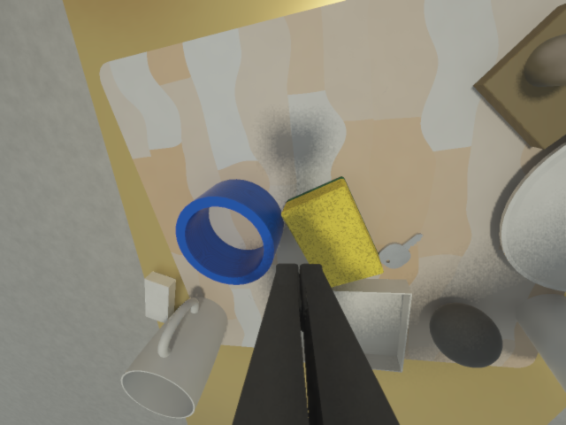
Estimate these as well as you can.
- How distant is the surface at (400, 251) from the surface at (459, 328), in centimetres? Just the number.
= 8.2
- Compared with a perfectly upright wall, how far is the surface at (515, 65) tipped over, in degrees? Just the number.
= 90
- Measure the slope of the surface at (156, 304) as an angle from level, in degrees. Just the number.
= 0
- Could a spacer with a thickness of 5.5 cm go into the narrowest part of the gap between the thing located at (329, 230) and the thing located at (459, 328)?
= yes
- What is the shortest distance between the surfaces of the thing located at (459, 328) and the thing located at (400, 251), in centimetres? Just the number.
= 5.7
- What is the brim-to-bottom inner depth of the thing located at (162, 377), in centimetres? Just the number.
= 10.1
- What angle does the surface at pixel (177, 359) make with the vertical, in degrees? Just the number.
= 1
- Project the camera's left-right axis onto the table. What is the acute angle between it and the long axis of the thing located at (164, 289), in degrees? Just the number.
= 75
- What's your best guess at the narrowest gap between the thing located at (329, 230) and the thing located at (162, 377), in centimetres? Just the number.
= 15.0
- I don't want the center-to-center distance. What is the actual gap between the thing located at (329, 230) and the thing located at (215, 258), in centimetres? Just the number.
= 0.9
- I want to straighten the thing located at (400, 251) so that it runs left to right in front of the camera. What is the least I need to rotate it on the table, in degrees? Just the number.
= 54
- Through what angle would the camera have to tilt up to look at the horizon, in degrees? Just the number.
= 62
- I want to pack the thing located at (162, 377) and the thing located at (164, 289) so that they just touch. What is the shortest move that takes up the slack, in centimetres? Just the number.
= 1.1
